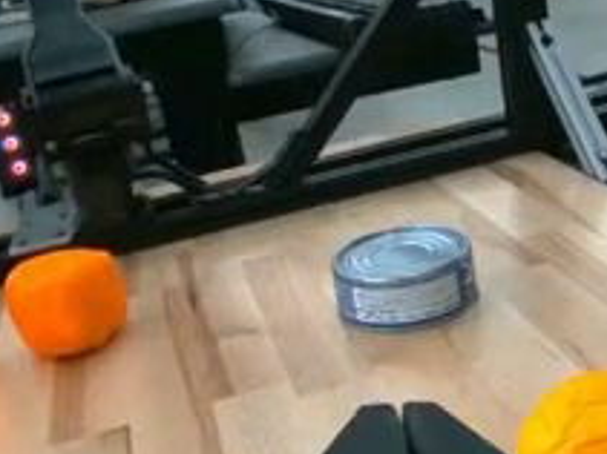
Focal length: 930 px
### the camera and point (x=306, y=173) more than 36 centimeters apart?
Yes.

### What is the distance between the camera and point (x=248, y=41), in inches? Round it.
Roughly 47 inches.

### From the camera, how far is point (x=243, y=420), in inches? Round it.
Roughly 18 inches.

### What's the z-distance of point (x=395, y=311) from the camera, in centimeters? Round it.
Roughly 53 centimeters.

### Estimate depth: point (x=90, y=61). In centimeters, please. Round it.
Roughly 71 centimeters.

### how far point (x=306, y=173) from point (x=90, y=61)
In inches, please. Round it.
Roughly 8 inches.

